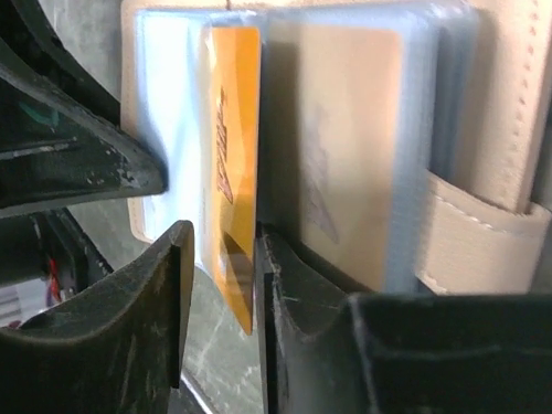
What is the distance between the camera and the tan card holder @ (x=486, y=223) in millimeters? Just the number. 86
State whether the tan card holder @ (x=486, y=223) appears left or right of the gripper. right
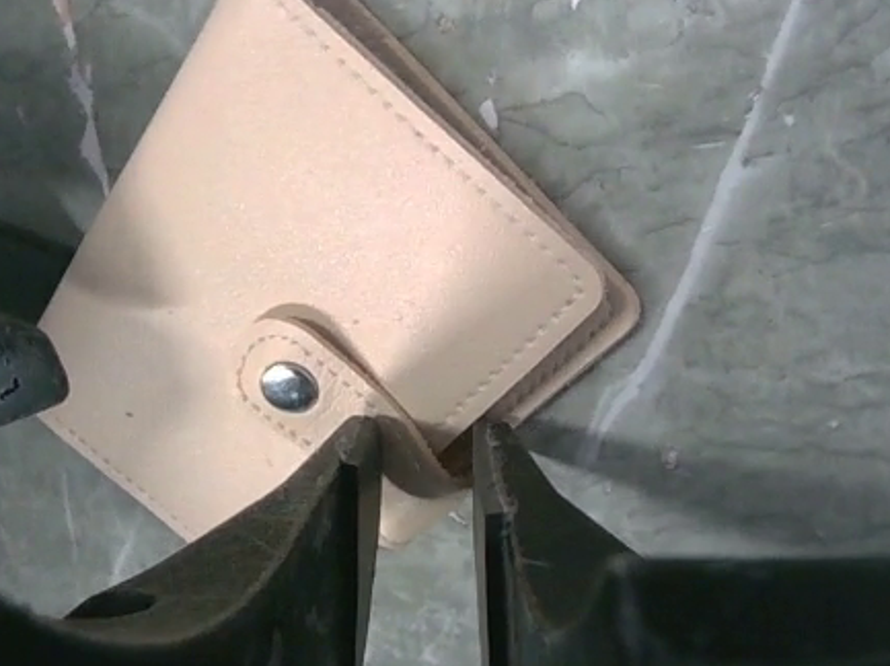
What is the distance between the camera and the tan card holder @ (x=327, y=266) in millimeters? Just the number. 143
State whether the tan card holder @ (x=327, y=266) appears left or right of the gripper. left
